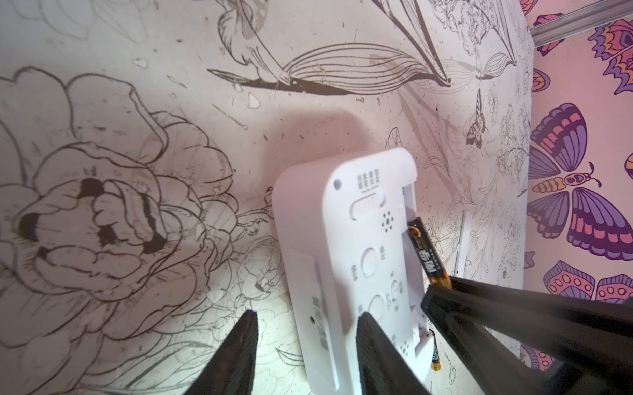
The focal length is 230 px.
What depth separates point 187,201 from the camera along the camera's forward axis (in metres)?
0.100

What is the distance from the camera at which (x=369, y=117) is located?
0.180 m

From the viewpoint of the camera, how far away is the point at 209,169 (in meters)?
0.106

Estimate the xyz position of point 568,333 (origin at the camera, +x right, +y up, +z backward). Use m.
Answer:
(0.099, -0.050, -0.095)

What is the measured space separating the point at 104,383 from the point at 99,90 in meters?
0.103

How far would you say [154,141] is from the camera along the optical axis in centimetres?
9.2

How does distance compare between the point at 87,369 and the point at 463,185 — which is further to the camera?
the point at 463,185

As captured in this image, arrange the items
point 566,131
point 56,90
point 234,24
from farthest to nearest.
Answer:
point 566,131 → point 234,24 → point 56,90

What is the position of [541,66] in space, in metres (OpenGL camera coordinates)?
(0.565, 0.308, -0.594)

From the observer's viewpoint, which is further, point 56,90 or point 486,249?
point 486,249

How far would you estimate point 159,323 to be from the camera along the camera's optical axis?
0.095m

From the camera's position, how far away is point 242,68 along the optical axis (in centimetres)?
11.5

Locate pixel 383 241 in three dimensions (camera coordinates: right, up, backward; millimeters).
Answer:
(33, -21, -115)

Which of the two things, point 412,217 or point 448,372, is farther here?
point 448,372

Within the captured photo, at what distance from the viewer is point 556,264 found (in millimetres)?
543

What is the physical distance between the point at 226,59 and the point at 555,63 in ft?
2.678

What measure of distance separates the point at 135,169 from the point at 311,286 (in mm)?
87

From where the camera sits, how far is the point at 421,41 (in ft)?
0.752

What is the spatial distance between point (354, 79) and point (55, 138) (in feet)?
0.527

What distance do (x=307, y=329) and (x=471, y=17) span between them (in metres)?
0.408

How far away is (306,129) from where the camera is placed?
14.1 centimetres

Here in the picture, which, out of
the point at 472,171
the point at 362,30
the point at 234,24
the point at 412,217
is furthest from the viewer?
the point at 472,171

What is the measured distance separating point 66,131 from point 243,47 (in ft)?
0.263
